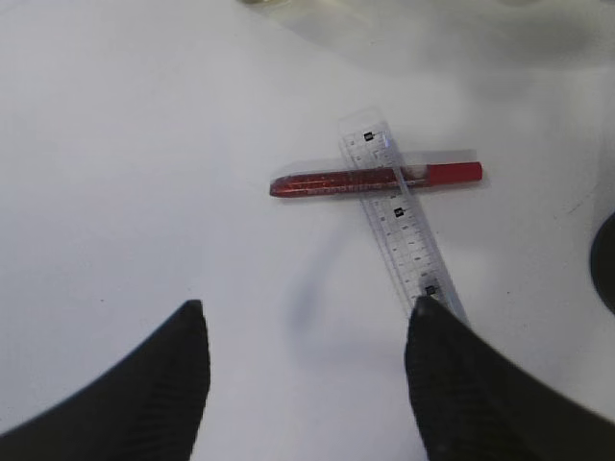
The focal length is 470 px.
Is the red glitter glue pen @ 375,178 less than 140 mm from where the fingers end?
no

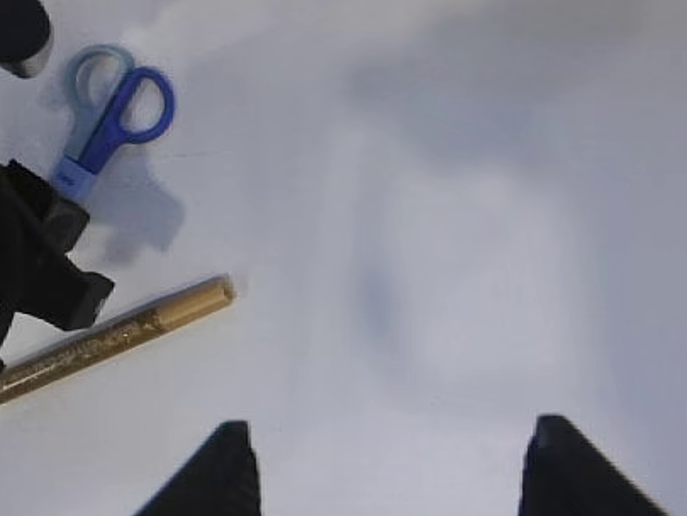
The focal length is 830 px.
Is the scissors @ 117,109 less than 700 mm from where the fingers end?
yes

